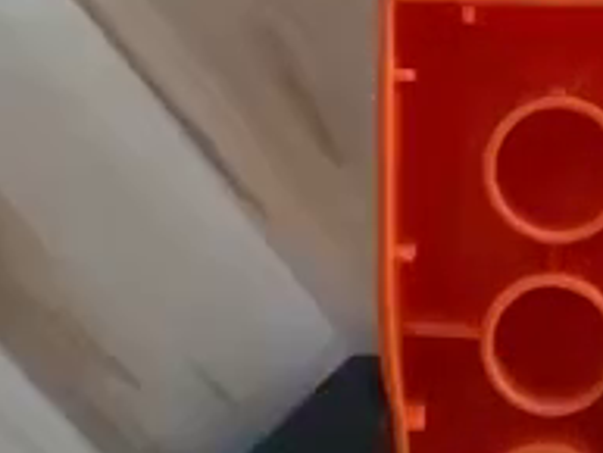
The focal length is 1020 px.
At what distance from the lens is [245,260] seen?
0.574 feet

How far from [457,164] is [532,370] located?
0.064ft

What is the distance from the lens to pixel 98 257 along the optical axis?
171 mm

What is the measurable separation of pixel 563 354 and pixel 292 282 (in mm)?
93

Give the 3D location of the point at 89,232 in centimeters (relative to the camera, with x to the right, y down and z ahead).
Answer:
(-3.4, 0.1, 17.0)

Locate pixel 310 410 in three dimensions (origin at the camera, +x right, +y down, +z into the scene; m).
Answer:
(0.001, 0.016, 0.090)

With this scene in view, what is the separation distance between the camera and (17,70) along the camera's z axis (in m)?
0.17

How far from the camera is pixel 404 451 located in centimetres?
9.1

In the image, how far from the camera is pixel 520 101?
0.281 ft

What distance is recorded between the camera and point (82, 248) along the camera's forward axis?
0.17 metres

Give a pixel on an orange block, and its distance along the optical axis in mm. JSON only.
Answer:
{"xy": [557, 295], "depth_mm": 87}

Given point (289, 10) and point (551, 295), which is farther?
point (289, 10)

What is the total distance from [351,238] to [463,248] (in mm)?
89

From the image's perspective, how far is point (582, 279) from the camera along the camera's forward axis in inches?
3.34

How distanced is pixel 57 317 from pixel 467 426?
98mm

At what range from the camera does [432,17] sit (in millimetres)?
86
